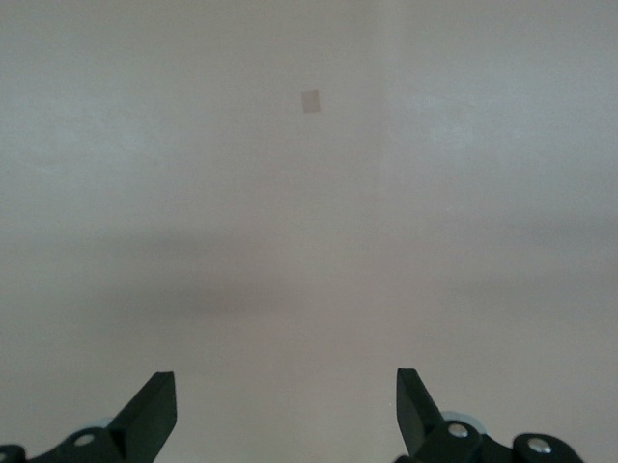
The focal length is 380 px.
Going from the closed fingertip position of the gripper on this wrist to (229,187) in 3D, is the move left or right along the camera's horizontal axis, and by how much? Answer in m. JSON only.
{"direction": "left", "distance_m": 0.107}

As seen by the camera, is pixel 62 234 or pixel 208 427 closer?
pixel 62 234

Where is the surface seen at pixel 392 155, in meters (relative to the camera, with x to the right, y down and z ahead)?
(0.112, -0.111, 0.519)

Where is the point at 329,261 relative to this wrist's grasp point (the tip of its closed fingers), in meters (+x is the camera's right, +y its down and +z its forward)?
(0.036, -0.024, 0.382)

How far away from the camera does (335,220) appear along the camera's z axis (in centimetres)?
53.6

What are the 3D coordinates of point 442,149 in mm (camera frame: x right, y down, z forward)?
(181, -120, 516)

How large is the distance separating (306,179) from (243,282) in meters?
0.176

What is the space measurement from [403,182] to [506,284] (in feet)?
0.711

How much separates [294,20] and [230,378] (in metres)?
0.524

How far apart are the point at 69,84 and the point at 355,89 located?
39.2 centimetres

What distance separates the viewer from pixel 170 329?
567 millimetres

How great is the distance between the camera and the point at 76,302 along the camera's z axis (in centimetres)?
56.2

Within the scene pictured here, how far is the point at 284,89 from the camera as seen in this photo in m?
0.505

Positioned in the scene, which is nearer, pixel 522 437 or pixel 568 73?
pixel 522 437

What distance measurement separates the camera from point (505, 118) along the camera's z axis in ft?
1.667

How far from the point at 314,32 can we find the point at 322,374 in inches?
19.38

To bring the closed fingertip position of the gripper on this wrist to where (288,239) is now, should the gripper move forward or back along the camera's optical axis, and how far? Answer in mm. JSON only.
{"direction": "forward", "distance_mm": 377}

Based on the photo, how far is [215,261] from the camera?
1.799ft

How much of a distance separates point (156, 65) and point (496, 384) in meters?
0.682

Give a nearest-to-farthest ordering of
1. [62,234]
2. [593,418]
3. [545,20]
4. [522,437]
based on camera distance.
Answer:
[522,437] < [545,20] < [62,234] < [593,418]

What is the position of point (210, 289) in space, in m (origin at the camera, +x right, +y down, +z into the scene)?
(-0.151, 0.081, 0.556)

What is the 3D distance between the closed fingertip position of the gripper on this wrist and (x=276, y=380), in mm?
449

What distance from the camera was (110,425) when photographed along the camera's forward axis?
115 mm

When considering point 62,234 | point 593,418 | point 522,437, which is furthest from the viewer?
point 593,418

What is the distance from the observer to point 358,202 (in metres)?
0.531

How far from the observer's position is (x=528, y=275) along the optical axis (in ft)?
1.791
